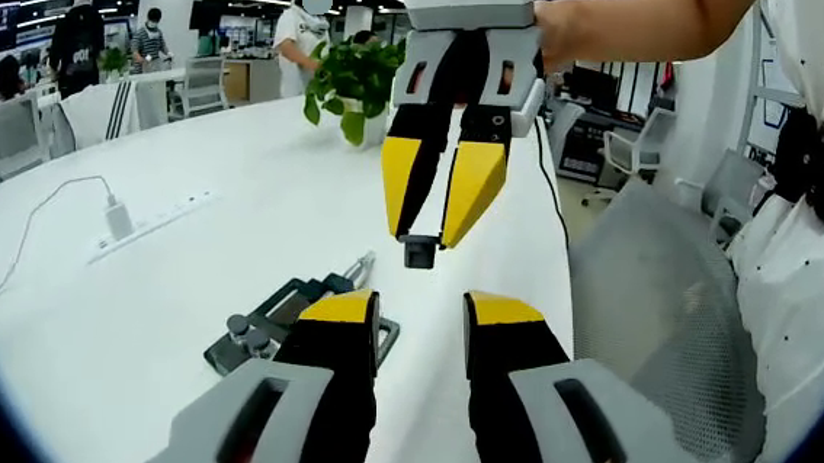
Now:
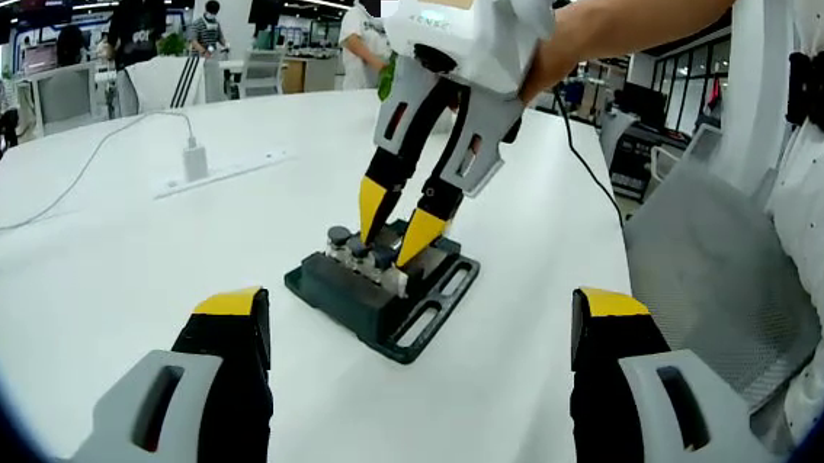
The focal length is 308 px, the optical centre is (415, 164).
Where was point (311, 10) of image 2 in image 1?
[255, 9]
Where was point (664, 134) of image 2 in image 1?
[617, 117]
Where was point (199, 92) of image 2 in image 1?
[133, 119]
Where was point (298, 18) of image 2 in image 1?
[243, 17]
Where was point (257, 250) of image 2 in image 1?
[180, 322]
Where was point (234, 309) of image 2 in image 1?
on the gripper
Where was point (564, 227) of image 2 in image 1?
[501, 258]
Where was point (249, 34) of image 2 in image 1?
[191, 39]
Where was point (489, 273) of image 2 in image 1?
[410, 333]
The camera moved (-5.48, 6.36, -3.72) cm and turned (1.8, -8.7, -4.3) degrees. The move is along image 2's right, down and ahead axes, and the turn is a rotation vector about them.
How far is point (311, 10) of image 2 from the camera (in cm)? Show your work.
Match in image 1: (255, 9)
Lens distortion: too large to triangulate
Depth by eye ≈ 578.8 cm
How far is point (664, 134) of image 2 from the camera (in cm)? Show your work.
Match in image 1: (617, 117)
Lens distortion: too large to triangulate
Depth by eye ≈ 225.1 cm
